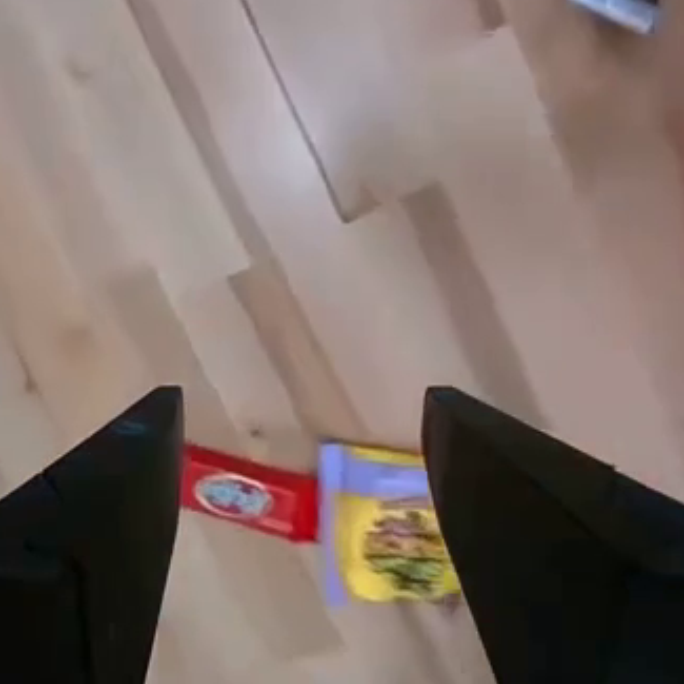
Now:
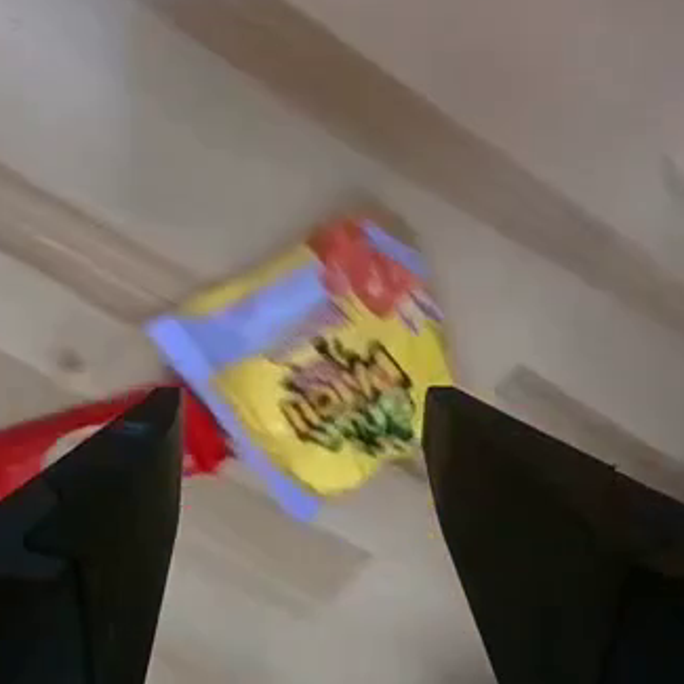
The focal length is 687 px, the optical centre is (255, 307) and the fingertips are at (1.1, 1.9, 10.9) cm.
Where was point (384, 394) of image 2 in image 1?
[430, 561]
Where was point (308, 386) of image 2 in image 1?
[389, 532]
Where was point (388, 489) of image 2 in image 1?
[387, 613]
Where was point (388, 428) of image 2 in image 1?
[420, 580]
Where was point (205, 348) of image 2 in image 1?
[344, 476]
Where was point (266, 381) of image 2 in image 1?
[367, 516]
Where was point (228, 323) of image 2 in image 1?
[368, 471]
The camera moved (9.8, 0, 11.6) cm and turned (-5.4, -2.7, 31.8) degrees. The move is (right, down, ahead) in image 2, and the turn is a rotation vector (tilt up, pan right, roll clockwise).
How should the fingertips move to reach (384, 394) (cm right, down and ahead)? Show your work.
Match in image 1: (430, 561)
Lens distortion: small
Without the rotation = (430, 561) rotated by (5.4, 2.7, -31.8) degrees = (549, 360)
Disparity in x = 549 - 384 = 165 px
Pixels from centre = 549 - 255 = 294 px
Depth = (focal length × move right - pixels from centre × move ahead) / disparity = (687 × 9.8 - 294 × 11.6) / 165 = (6732.6 - 3410.4) / 165 = 3322.2 / 165 = 20.1 cm
Right of the camera = (x - centre x) × depth / focal length = (384 - 255) × 20.1 / 687 = 3.8 cm
Down from the camera = (y - centre y) × depth / focal length = (394 - 307) × 20.1 / 687 = 2.5 cm
From the fingertips = (right, down, depth) - fingertips = (3.8, 2.5, 20.1) - (1.1, 1.9, 10.9) = (2.7, 0.6, 9.2) cm
Would closing now pinch that exact spot? no
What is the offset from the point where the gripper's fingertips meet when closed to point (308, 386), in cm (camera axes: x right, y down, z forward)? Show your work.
Match in image 1: (389, 532)
Lens distortion: small
Without the rotation = (389, 532) rotated by (5.4, 2.7, -31.8) degrees = (499, 357)
Disparity in x = 499 - 308 = 191 px
Pixels from centre = 499 - 255 = 244 px
Depth = (focal length × move right - pixels from centre × move ahead) / disparity = (687 × 9.8 - 244 × 11.6) / 191 = (6732.6 - 2830.4) / 191 = 3902.2 / 191 = 20.4 cm
Right of the camera = (x - centre x) × depth / focal length = (308 - 255) × 20.4 / 687 = 1.6 cm
Down from the camera = (y - centre y) × depth / focal length = (386 - 307) × 20.4 / 687 = 2.3 cm
From the fingertips = (right, down, depth) - fingertips = (1.6, 2.3, 20.4) - (1.1, 1.9, 10.9) = (0.5, 0.4, 9.5) cm
Would closing now pinch that exact spot? no
